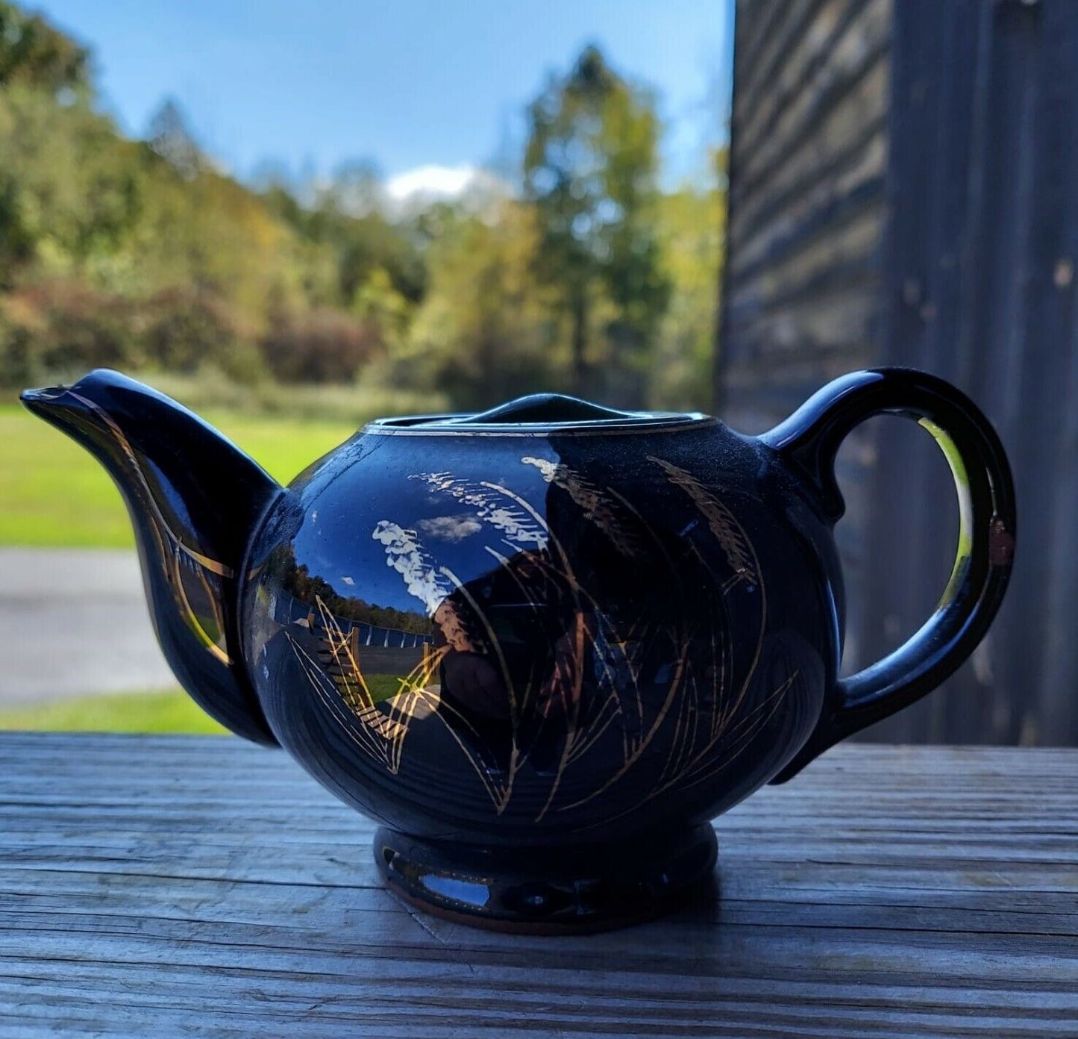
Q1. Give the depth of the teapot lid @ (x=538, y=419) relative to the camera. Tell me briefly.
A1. 0.329 m from the camera.

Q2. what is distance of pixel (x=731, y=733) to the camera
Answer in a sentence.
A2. I'd estimate 0.307 m.

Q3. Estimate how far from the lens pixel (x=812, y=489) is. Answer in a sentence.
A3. The depth is 0.336 m.

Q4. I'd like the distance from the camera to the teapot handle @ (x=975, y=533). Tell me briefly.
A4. Maybe 0.346 m.

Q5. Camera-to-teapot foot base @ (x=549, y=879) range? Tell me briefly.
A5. Estimated at 0.328 m.

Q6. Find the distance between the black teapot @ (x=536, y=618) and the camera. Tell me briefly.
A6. About 0.293 m.

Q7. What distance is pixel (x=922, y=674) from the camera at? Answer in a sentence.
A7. It's roughly 0.345 m from the lens.

